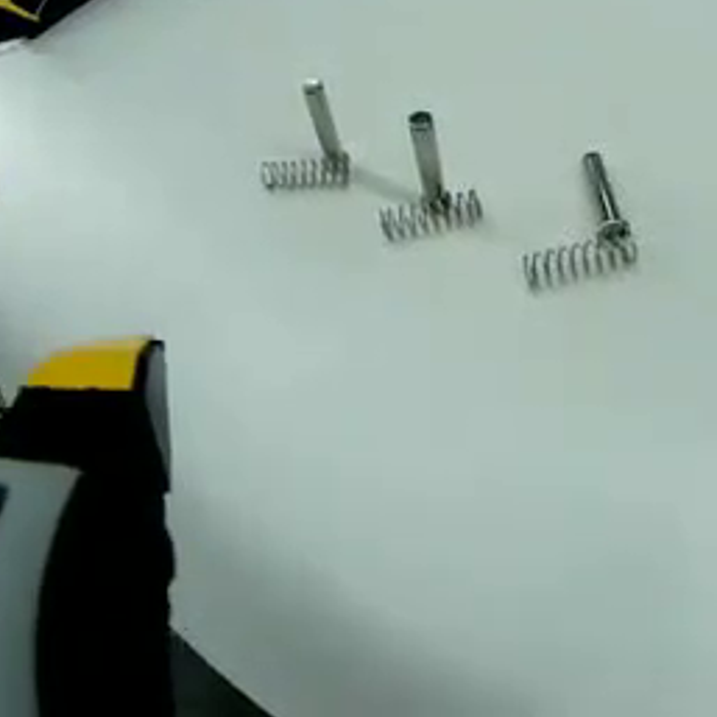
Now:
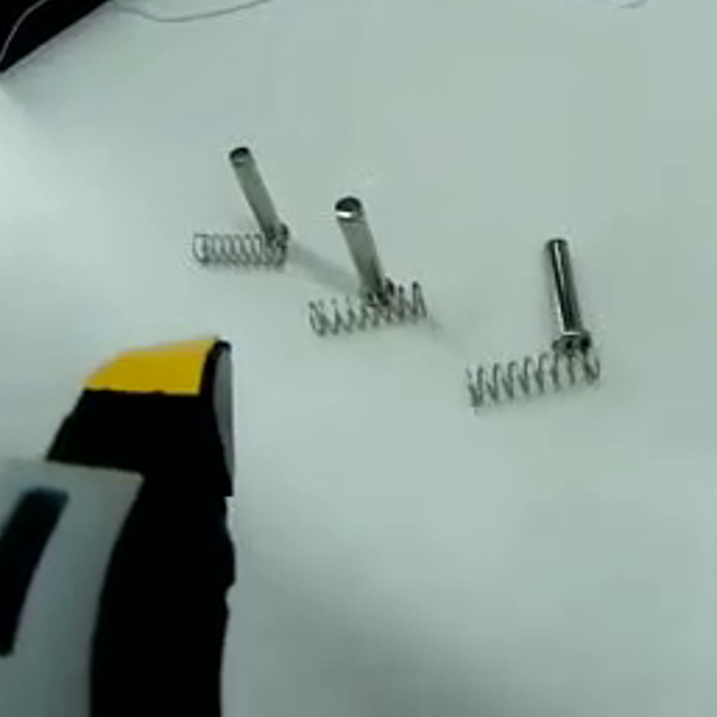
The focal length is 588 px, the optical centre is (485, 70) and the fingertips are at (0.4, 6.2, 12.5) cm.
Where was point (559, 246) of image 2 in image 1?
[594, 158]
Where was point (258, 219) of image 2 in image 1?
[323, 146]
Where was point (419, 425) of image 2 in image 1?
[478, 311]
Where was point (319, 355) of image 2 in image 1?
[387, 255]
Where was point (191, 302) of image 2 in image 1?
[262, 223]
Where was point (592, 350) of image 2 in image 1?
[630, 237]
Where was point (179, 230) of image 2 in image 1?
[248, 161]
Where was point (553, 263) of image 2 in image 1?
[590, 172]
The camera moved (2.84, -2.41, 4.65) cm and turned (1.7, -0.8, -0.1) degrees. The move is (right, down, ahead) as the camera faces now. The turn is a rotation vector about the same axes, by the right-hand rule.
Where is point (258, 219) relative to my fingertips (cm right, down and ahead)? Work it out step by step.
Same point in image 1: (323, 146)
Lens distortion: too large to triangulate
Depth by eye ~ 27.9 cm
Right of the camera ~ -11.7 cm
Down from the camera ~ 7.6 cm
Offset = (right, down, depth) - fingertips = (-11.7, 7.6, 27.9) - (0.4, 6.2, 12.5) = (-12.1, 1.4, 15.4) cm
Between the fingers? no
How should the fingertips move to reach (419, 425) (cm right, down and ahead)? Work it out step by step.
Same point in image 1: (478, 311)
Lens distortion: too large to triangulate
Depth by eye ~ 19.6 cm
Right of the camera ~ -2.5 cm
Down from the camera ~ 13.7 cm
Offset = (right, down, depth) - fingertips = (-2.5, 13.7, 19.6) - (0.4, 6.2, 12.5) = (-2.9, 7.5, 7.1) cm
Between the fingers? no
